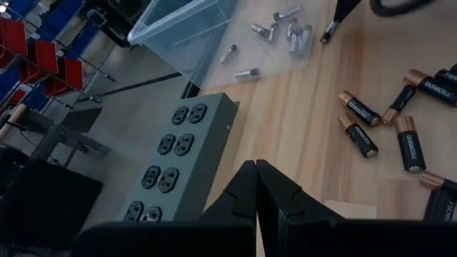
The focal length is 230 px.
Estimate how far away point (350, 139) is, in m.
0.231
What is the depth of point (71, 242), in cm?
191.9
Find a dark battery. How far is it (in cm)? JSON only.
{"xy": [360, 139], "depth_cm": 21.5}
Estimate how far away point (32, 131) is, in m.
1.988
